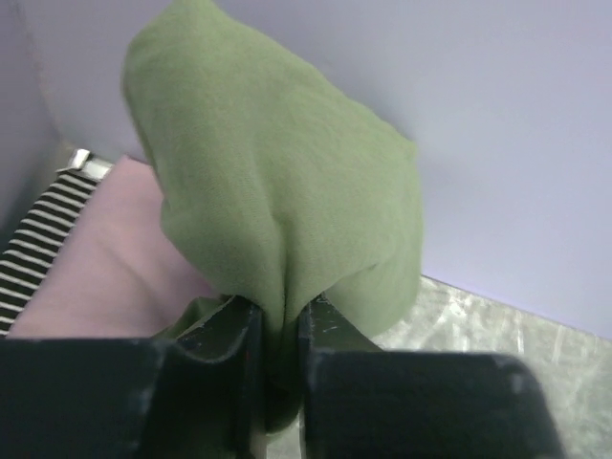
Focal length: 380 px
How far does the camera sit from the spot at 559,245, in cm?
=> about 32.8 cm
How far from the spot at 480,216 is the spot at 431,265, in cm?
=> about 14.3 cm
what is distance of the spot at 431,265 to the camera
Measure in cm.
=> about 44.4 cm
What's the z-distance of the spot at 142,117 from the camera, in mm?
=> about 133 mm
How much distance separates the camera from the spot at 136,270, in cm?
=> about 30.6 cm
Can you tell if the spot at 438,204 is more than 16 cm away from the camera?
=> yes
